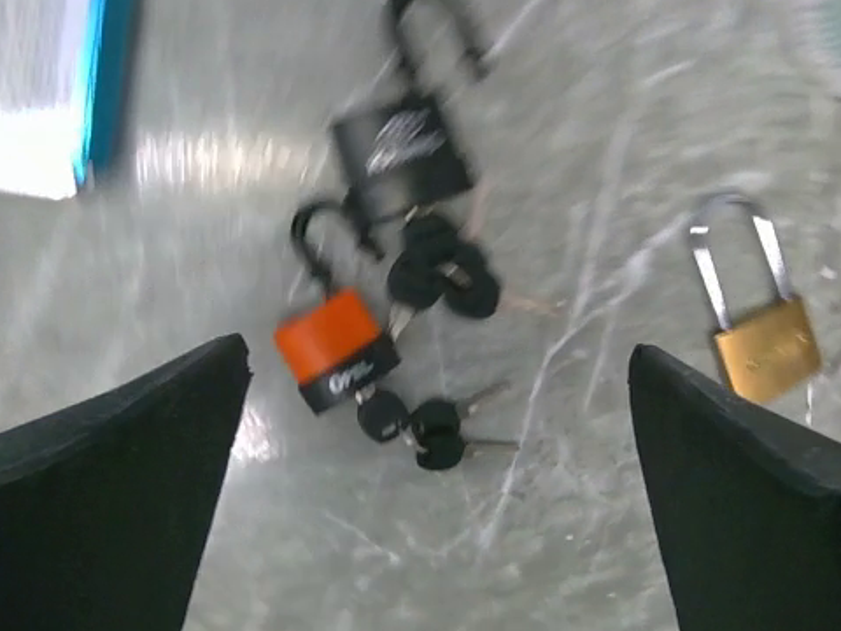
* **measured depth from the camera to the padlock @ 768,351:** 14.4 inches
